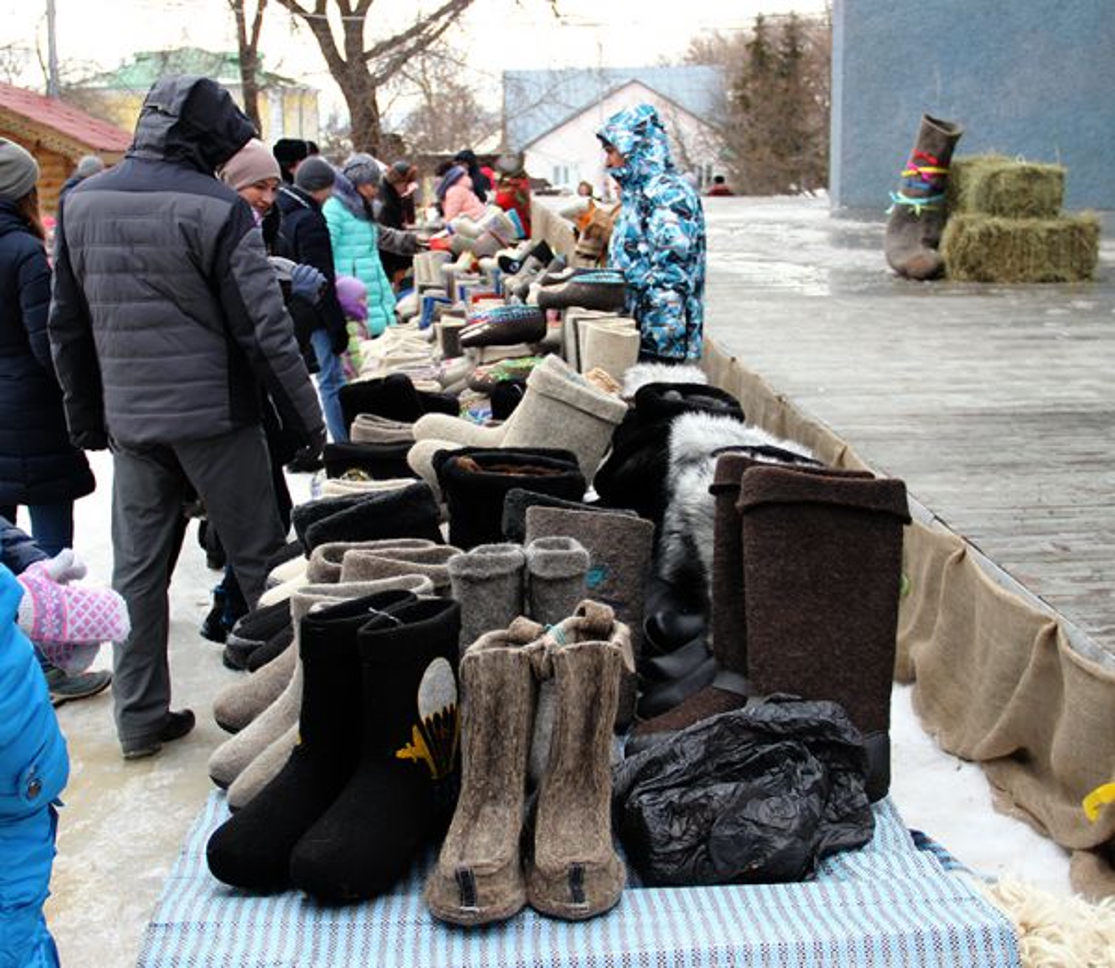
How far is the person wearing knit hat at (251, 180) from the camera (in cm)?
431.6
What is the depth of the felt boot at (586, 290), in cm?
494.5
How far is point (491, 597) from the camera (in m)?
2.158
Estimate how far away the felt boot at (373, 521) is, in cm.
265.1
